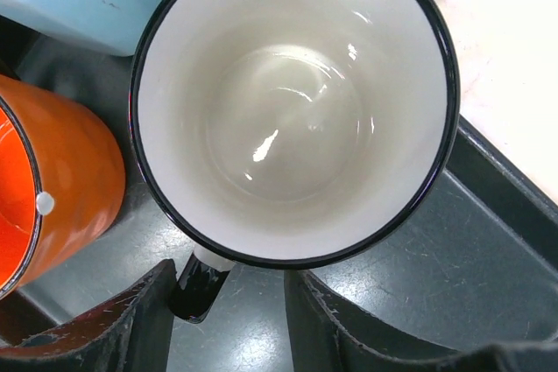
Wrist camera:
**Question:** From this vantage point, how far off is the black handle at pixel [202, 279]? No need to be exact.
**Answer:** 122 mm

**Question:** Depth reading at the white mug at pixel [238, 70]? No need to be exact.
**Answer:** 115 mm

**Question:** need distance the white mug at pixel [238, 70] to the black handle at pixel [202, 279]
No need to be exact.
**Answer:** 66 mm

**Question:** For a two-finger grasp, how wide is the black handle at pixel [202, 279]? No need to be exact.
**Answer:** 14 mm

